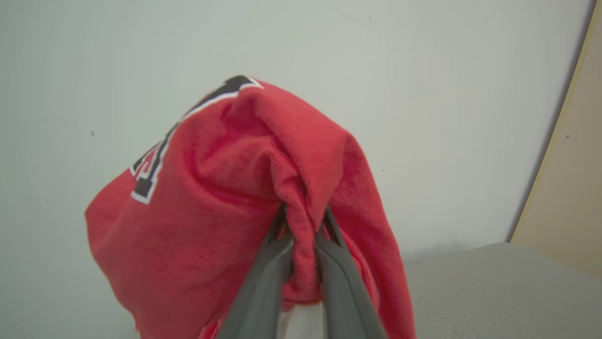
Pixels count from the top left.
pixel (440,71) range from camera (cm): 53.1
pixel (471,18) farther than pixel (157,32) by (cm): 17.9
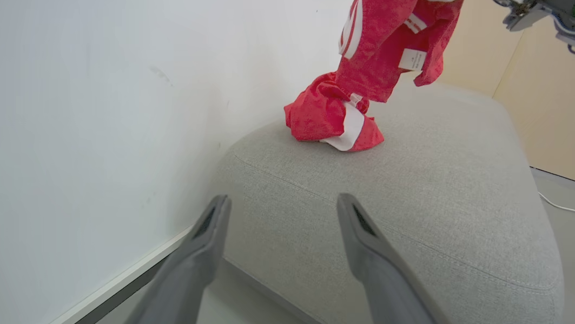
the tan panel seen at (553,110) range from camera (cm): 108.6
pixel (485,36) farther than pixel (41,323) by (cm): 72.9
